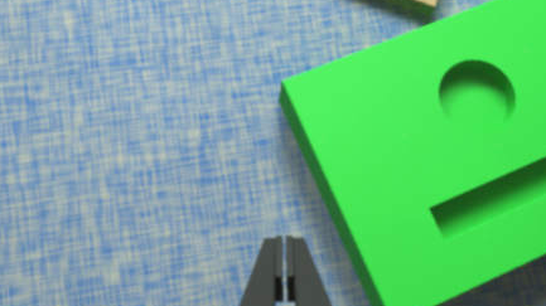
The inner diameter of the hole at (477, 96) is 1.4 inches.
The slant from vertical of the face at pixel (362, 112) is 90°.
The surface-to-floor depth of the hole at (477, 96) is 0.3 inches.
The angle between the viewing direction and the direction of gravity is 15°.
